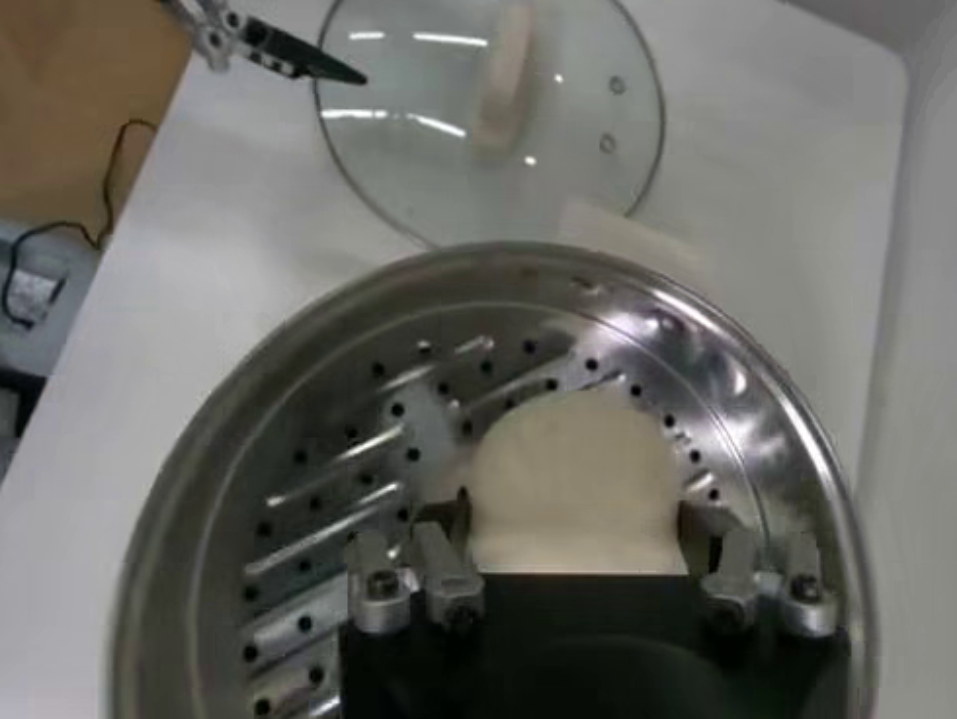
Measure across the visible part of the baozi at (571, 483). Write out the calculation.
Real span: about 7.6 cm
Endpoints: (470, 490), (680, 477)
Span in pixels = sqrt((680 - 470)^2 + (490 - 477)^2) = 210 px
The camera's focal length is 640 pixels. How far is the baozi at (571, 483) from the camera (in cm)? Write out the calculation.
Distance = focal length * real span / span in pixels = 640 * 7.6 / 210 = 23.2 cm
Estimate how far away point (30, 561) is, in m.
0.397
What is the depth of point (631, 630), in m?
0.145
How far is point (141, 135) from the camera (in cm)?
108.1
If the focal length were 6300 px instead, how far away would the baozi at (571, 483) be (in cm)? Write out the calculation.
Distance = focal length * real span / span in pixels = 6300 * 7.6 / 210 = 228.0 cm
